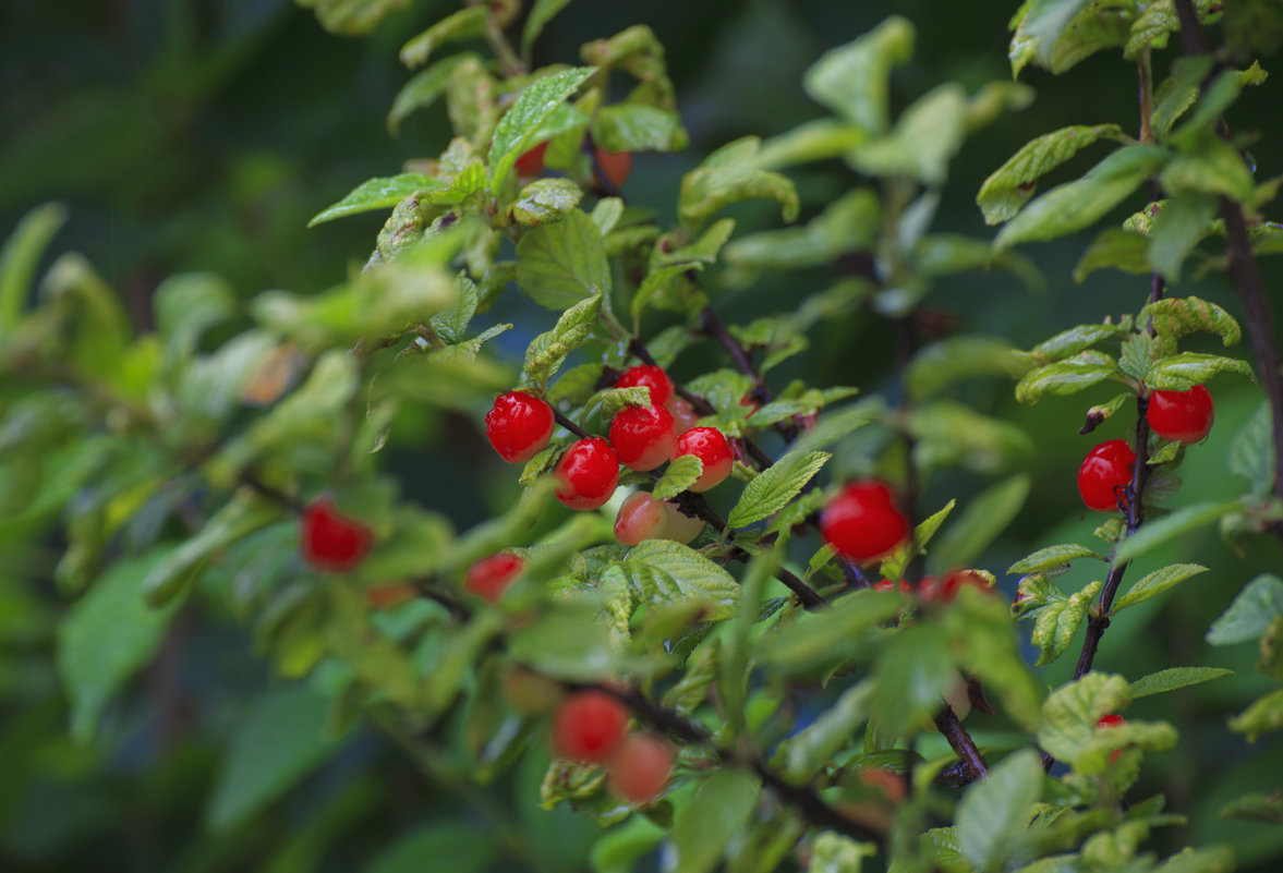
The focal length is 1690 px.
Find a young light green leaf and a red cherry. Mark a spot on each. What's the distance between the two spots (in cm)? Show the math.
Young light green leaf: pixel (1082, 196), depth ≈ 24.7 cm
Red cherry: pixel (863, 521), depth ≈ 23.0 cm
Difference across the image ≈ 5.8 cm
Depth difference = 24.7 - 23.0 = 1.7 cm
Distance = √(difference across the image² + depth difference²) = √(5.8² + 1.7²) = 6.0 cm
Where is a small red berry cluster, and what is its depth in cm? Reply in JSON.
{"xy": [621, 448], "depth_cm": 29.5}
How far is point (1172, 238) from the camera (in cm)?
24.4
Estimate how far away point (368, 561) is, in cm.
22.6
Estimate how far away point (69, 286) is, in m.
0.225
